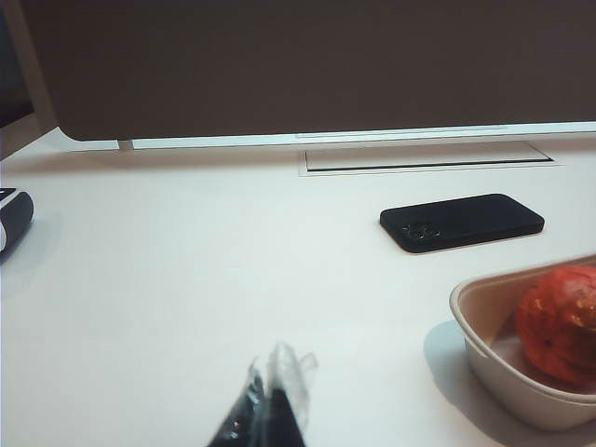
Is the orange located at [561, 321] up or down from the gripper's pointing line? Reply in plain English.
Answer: In gripper coordinates, the vertical direction toward the orange located at [561, 321] is down.
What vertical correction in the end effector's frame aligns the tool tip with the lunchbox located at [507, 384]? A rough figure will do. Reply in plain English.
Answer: In gripper coordinates, the vertical correction needed to align with the lunchbox located at [507, 384] is 12 centimeters down.
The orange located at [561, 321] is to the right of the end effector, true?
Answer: yes
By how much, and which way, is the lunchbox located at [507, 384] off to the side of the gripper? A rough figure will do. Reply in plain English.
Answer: I'd say 12 centimeters to the right.
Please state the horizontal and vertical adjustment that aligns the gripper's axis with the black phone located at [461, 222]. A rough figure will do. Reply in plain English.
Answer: It's 18 centimeters to the right and 14 centimeters down in the gripper's frame.
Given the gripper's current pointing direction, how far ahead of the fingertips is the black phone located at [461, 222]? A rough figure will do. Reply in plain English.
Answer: 34 centimeters in the pointing direction.
